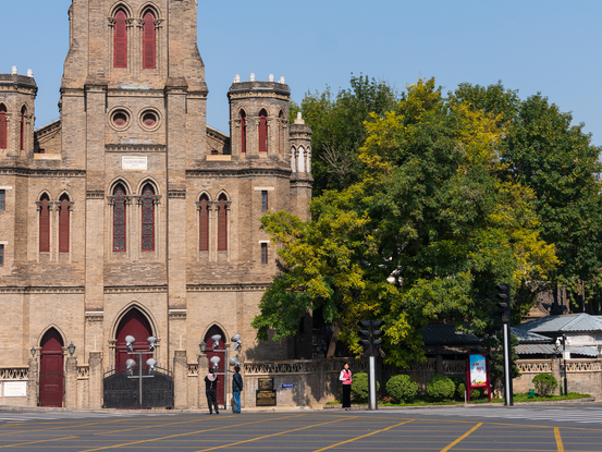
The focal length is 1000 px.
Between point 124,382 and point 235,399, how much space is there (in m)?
10.1

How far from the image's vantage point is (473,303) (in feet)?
131

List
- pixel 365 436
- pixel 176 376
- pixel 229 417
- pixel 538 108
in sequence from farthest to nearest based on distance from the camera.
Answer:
pixel 538 108, pixel 176 376, pixel 229 417, pixel 365 436

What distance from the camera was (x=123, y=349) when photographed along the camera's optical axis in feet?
156

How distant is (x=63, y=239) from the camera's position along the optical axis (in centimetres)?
4730

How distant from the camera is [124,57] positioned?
48.7 m

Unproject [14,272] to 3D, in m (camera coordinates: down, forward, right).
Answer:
(2.13, 46.29, -13.12)

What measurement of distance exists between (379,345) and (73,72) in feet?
65.4

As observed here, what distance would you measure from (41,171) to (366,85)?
22.6 metres

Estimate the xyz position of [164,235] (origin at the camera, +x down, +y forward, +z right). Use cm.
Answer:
(46, 4800, -650)

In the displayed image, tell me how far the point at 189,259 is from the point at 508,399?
17.4 metres

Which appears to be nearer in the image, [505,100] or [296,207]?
[296,207]

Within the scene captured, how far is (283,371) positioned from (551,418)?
584 inches

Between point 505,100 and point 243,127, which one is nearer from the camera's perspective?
point 243,127

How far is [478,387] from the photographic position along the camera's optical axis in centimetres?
4210

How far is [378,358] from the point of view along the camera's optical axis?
42.3 meters

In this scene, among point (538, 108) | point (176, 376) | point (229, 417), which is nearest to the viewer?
point (229, 417)

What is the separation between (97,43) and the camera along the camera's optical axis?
1905 inches

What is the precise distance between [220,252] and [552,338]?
1843 centimetres

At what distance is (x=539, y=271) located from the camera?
158ft

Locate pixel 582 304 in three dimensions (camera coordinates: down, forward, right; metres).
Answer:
(5.06, 64.59, 18.25)

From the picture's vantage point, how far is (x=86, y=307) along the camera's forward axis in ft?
153
